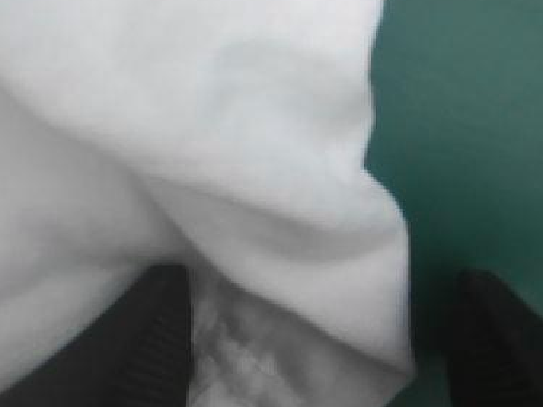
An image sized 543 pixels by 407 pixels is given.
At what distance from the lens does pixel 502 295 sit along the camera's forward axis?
10.7 cm

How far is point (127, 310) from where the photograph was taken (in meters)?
0.10

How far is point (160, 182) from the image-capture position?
110mm

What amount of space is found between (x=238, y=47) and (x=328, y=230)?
1.21 inches

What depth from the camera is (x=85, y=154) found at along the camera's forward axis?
0.12 meters

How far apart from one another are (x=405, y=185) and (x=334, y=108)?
0.83 inches

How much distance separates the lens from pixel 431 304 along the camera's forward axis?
0.416 ft

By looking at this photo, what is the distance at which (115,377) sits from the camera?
0.289 feet

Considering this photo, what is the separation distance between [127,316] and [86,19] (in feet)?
0.14

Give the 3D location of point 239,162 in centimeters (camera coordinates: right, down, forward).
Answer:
(-0.5, -0.6, 10.5)

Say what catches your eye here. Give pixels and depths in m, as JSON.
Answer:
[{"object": "cover", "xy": [197, 5], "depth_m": 0.105}, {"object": "T-shirt", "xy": [286, 399], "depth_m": 0.128}]

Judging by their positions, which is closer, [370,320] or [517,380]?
[517,380]

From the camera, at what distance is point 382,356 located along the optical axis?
12.5 centimetres

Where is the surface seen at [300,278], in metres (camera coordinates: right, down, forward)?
(0.005, 0.012, 0.114)

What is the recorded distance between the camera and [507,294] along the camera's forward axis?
0.11m
